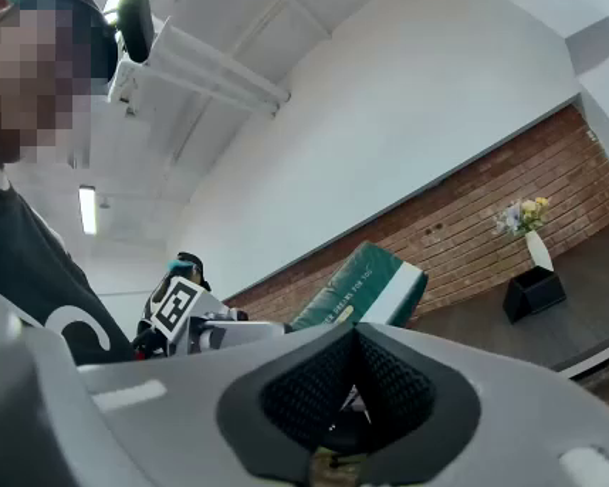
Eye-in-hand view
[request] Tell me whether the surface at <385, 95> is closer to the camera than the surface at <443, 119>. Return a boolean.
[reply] false
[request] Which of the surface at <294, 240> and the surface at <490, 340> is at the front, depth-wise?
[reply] the surface at <490, 340>
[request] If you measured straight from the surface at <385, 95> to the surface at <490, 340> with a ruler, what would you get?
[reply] 137.8 cm
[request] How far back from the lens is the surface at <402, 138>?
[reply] 103.2 cm
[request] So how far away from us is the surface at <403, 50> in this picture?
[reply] 96.1 cm
